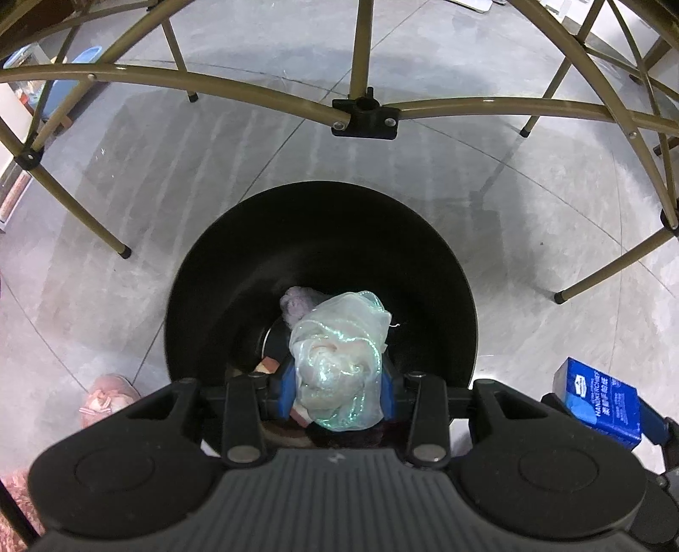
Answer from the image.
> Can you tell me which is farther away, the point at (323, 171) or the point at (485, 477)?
The point at (323, 171).
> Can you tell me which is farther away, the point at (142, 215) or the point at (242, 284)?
The point at (142, 215).
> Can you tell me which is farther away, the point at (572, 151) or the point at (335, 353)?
The point at (572, 151).
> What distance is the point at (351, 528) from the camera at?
Approximately 4.0 centimetres.
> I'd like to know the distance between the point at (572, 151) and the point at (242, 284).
Approximately 88.7 centimetres.
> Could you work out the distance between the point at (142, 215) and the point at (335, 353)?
Approximately 58.4 centimetres.
